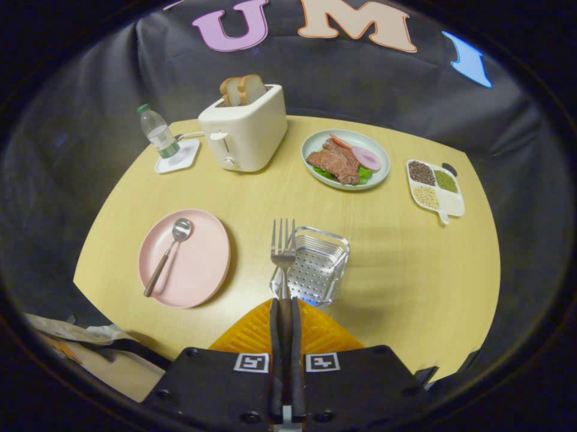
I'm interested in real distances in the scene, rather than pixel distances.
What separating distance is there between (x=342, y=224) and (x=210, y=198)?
0.29 m

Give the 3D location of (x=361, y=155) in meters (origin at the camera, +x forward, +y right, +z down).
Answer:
(0.409, 0.166, -0.161)

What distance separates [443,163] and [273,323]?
612 mm

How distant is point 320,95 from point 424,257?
0.62 m

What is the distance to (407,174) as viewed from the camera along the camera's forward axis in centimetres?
40.7

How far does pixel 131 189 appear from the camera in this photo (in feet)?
1.52

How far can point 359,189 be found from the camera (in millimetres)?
370

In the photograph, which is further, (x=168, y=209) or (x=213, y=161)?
(x=213, y=161)

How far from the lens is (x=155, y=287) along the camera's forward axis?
0.30m

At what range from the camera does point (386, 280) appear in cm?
29.1

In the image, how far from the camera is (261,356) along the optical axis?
0.06 metres

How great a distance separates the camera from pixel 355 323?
0.26 metres

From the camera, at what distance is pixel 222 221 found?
37.7cm

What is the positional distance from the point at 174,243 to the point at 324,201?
314 mm

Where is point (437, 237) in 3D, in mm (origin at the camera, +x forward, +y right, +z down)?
(319, 307, 46)

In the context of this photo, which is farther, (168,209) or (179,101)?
(179,101)

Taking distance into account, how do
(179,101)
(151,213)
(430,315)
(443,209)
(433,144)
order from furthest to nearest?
1. (179,101)
2. (433,144)
3. (151,213)
4. (443,209)
5. (430,315)
